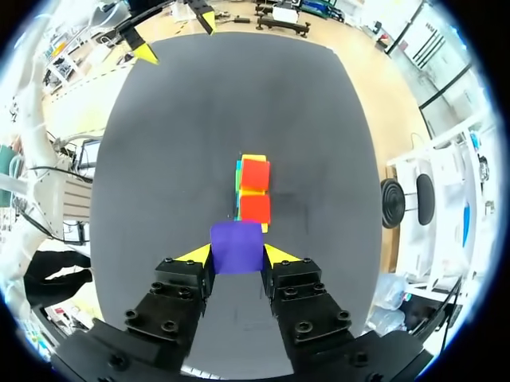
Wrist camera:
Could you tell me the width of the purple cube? 3 cm
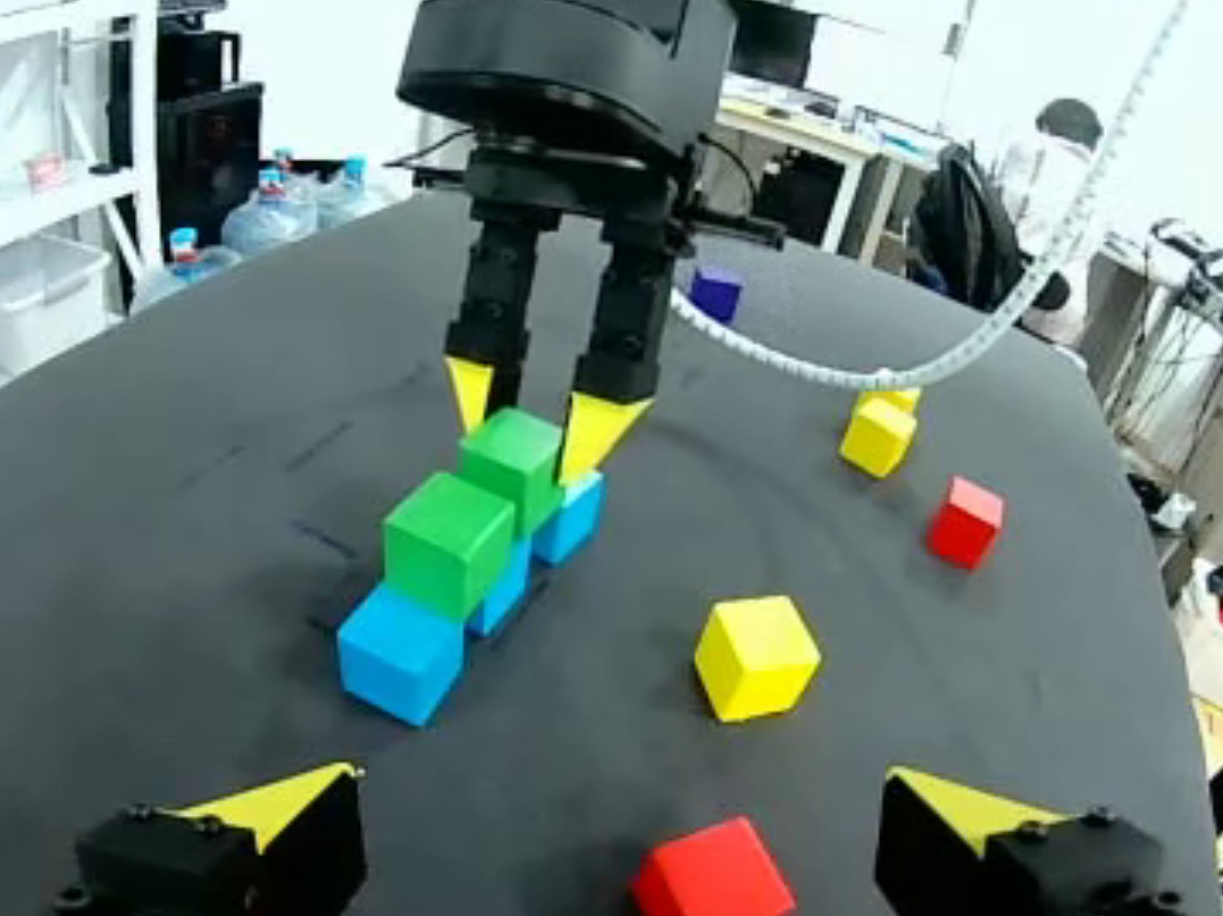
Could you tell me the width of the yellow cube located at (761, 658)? 4 cm
